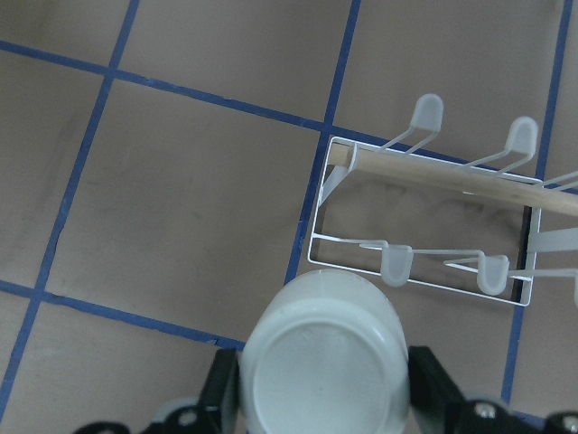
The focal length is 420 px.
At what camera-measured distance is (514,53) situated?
1.525ft

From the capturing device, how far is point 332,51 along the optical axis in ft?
1.500

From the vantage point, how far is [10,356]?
1.329ft

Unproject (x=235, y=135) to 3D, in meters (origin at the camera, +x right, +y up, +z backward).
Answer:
(-0.058, 0.086, -0.441)

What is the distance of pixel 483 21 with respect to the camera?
1.536 ft

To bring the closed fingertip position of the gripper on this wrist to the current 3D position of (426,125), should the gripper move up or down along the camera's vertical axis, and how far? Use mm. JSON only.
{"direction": "up", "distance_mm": 120}

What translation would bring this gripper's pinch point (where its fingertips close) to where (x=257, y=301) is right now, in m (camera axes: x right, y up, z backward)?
(-0.045, -0.027, -0.261)

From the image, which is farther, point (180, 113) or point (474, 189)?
point (180, 113)

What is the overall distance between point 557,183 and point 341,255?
0.798ft

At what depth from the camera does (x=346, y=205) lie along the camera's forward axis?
0.435 meters

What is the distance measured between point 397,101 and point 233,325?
0.955ft

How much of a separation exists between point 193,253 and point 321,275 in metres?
0.276

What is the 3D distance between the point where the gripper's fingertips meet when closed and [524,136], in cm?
22.5

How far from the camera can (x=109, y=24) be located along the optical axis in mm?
451

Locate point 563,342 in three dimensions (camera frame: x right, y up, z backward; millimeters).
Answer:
(278, -128, -427)

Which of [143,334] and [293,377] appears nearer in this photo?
[293,377]

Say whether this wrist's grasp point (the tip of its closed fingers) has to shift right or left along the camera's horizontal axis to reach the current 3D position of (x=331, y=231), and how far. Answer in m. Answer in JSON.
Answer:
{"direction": "right", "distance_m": 0.030}

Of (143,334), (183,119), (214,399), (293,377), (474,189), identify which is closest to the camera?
(214,399)

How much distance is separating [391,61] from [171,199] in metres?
0.278

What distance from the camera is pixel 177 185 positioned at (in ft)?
1.417

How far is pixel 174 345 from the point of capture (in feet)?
1.354

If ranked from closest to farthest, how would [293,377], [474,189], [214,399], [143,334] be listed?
[214,399] < [293,377] < [474,189] < [143,334]

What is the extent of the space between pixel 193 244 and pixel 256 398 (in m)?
0.297

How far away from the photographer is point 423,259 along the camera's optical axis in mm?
431

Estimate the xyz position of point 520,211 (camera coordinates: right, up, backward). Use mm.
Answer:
(242, 6, -442)

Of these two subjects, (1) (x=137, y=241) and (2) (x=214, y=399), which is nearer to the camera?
(2) (x=214, y=399)

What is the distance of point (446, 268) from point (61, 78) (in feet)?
1.469
